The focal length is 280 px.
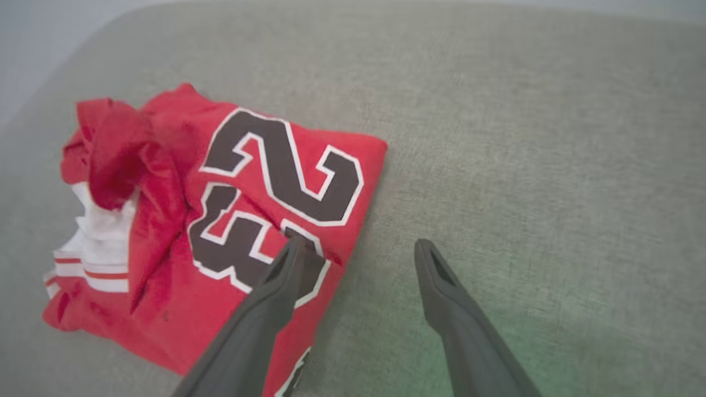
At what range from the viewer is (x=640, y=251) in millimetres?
122

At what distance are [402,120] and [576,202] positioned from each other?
10.4 centimetres

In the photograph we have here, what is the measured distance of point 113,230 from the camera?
0.160m

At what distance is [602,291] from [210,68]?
0.320m

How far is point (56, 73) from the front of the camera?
14.38 inches

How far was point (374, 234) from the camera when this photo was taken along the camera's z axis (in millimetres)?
150

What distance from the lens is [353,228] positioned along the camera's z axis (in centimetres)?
13.3

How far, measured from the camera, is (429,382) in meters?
0.120

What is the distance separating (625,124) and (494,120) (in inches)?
2.78

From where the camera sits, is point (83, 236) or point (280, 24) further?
point (280, 24)

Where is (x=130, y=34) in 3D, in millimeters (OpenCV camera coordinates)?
(-287, -212, 348)

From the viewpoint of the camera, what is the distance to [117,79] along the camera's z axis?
0.293 m

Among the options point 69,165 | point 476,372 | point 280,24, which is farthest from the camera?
point 280,24

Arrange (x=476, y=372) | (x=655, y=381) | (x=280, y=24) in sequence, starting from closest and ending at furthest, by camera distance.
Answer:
1. (x=476, y=372)
2. (x=655, y=381)
3. (x=280, y=24)

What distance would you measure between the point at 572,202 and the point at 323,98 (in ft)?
0.540

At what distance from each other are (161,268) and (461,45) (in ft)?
0.786

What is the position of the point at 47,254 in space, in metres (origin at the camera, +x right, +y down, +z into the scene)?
(-0.242, 0.045, 0.212)

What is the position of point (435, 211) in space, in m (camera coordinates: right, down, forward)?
(0.044, 0.007, 0.148)

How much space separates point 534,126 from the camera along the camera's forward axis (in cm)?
15.9

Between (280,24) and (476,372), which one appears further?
(280,24)

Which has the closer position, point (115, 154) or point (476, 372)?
point (476, 372)

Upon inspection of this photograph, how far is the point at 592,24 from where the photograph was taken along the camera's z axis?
0.190m

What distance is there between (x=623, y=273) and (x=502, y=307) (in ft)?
0.184
